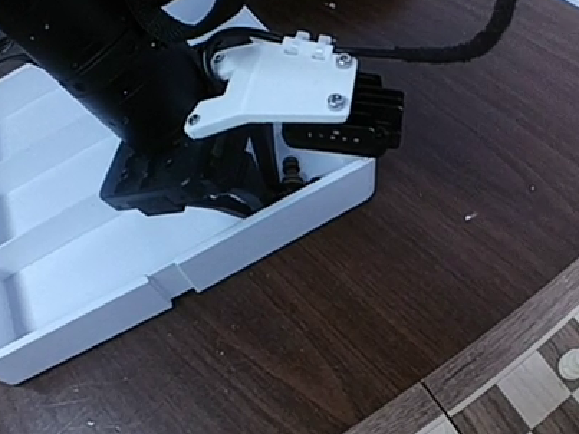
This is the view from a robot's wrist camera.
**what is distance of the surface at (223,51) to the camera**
8.8 inches

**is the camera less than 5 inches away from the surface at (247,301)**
nope

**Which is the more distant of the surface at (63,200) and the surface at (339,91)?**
the surface at (63,200)

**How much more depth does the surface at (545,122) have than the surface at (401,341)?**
2.6 inches

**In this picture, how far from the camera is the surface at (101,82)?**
7.4 inches

